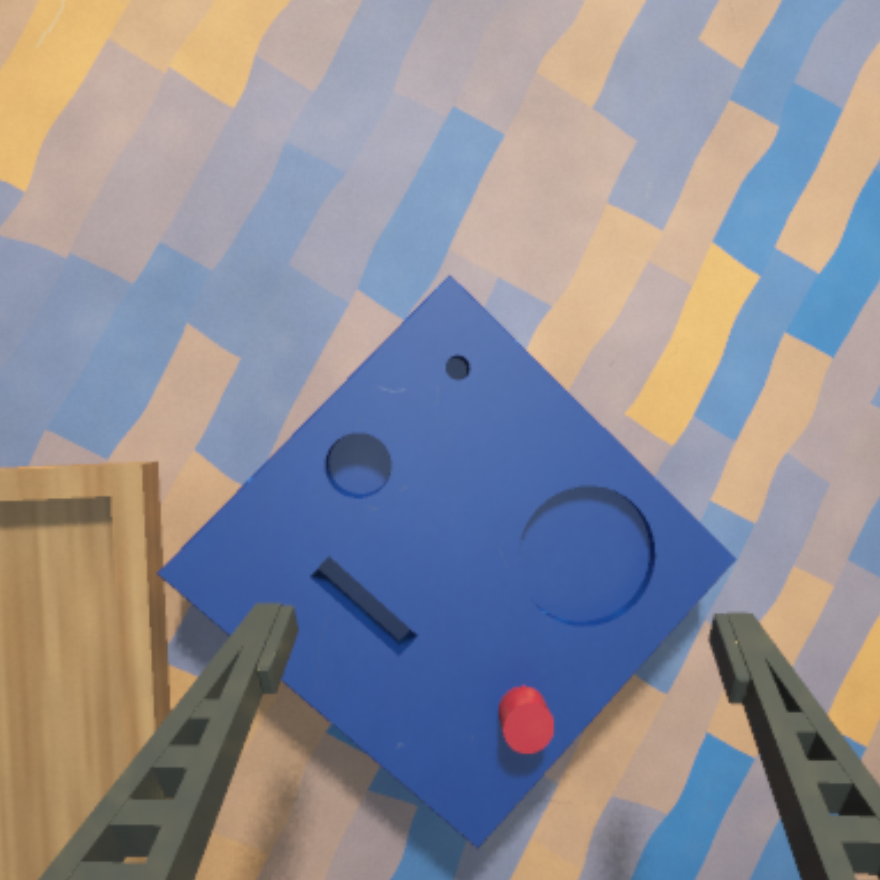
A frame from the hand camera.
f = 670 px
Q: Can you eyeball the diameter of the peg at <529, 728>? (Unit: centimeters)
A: Roughly 1.2 centimetres
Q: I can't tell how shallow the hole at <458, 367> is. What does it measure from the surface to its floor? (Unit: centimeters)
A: Roughly 0.9 centimetres
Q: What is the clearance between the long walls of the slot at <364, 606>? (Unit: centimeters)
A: Roughly 0.6 centimetres
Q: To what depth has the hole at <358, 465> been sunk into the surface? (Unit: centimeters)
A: Roughly 0.9 centimetres
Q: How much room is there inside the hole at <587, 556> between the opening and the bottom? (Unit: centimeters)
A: Roughly 0.4 centimetres
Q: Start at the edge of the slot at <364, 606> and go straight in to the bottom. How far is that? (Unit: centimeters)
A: Roughly 1.1 centimetres
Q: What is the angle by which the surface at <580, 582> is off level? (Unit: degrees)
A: Roughly 0 deg
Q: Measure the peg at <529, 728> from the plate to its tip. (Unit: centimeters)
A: Roughly 0.9 centimetres
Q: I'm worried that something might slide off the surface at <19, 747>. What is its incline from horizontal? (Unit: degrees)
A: Roughly 0 deg
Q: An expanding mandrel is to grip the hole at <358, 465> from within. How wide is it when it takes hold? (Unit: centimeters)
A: Roughly 1.5 centimetres
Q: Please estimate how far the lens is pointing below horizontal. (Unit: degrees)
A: Roughly 86 deg
